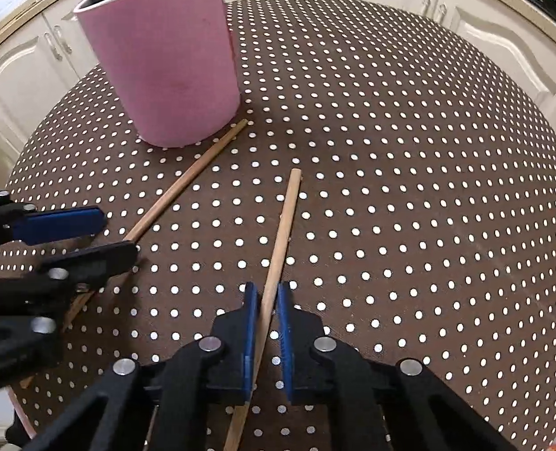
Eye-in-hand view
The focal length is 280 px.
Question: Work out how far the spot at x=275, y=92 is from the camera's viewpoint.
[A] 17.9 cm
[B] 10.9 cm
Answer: [A]

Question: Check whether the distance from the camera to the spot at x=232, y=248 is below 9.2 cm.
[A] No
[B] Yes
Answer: [A]

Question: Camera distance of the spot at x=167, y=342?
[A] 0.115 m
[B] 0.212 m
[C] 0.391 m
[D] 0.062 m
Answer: [A]

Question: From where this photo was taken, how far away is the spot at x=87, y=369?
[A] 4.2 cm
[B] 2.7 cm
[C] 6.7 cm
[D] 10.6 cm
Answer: [D]

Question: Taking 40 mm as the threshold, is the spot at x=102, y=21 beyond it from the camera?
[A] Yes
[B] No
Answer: [A]

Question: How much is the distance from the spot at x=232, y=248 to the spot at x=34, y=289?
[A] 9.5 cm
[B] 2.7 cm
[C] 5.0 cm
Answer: [A]

